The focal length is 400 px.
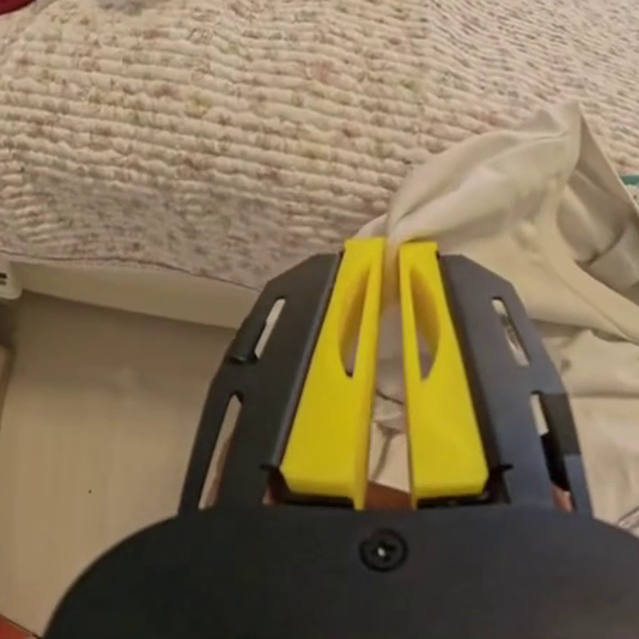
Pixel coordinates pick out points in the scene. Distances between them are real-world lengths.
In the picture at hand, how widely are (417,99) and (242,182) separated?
0.379 ft

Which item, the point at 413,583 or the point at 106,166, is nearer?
the point at 413,583

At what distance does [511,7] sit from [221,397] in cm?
37.5

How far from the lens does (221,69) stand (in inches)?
7.82

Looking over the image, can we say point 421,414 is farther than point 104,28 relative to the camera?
No

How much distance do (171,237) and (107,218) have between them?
2.00 inches

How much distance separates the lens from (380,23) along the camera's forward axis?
210mm

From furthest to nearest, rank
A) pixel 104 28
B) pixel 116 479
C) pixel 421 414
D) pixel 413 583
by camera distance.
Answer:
pixel 116 479, pixel 104 28, pixel 421 414, pixel 413 583

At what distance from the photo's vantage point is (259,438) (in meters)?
0.073

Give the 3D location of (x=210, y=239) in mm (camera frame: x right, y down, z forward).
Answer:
(-76, -52, 268)

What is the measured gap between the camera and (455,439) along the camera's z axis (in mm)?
68

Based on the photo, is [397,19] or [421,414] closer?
[421,414]

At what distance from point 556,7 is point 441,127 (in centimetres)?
24.5

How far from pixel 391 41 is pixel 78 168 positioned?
215 millimetres

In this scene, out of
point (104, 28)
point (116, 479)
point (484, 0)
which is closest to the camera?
point (104, 28)

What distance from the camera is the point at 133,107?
0.202 m

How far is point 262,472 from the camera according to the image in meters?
0.069

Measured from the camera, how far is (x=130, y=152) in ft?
0.703

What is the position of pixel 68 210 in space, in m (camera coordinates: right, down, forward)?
(-0.183, -0.067, 0.252)

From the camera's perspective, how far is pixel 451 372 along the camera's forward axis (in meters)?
0.079

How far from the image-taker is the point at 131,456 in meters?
0.676

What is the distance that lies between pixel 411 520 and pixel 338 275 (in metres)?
0.066

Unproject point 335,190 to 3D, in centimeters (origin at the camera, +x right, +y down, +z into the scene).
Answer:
(0.8, -7.5, 22.7)
